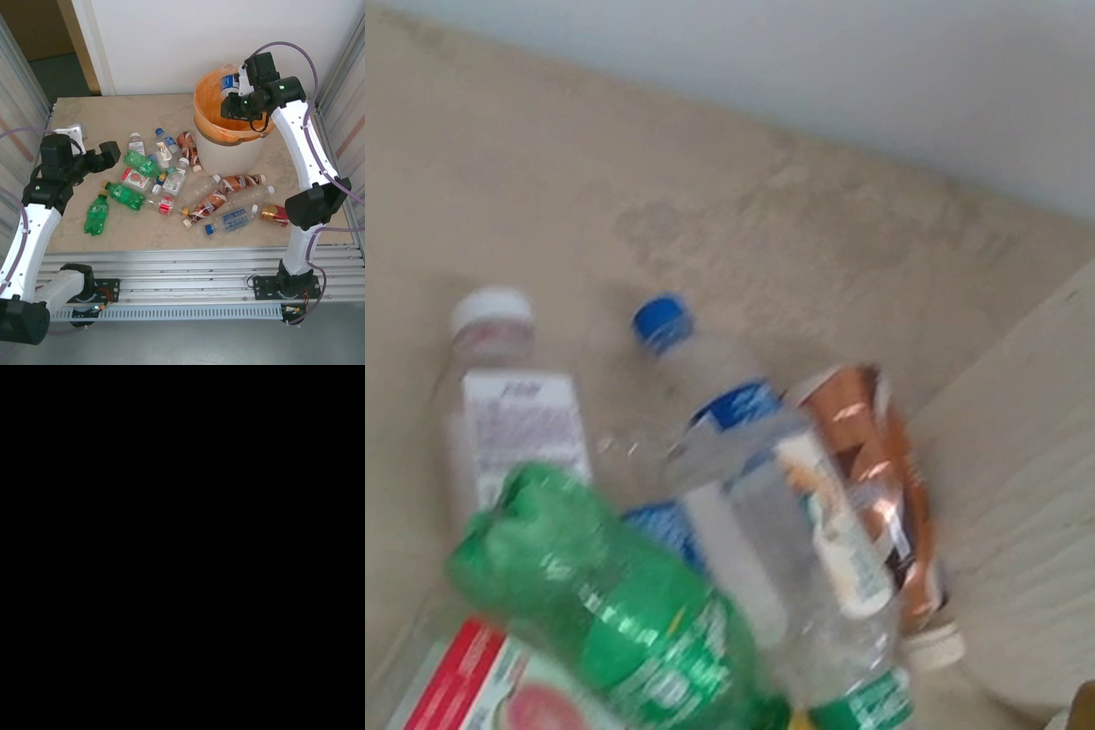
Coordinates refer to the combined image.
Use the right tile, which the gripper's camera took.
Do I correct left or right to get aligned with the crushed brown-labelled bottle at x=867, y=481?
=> right
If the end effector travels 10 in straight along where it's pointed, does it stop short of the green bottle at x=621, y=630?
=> No
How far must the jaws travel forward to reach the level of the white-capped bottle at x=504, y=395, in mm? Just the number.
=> 274
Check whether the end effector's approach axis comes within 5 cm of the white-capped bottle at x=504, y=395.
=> No
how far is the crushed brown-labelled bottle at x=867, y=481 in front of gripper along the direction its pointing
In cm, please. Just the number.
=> 30.3
